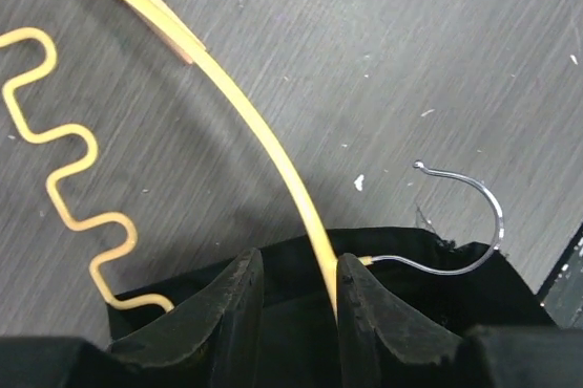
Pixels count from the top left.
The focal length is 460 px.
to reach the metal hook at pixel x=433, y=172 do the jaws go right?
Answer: yes
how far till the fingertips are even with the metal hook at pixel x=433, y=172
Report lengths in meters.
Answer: roughly 0.122 m
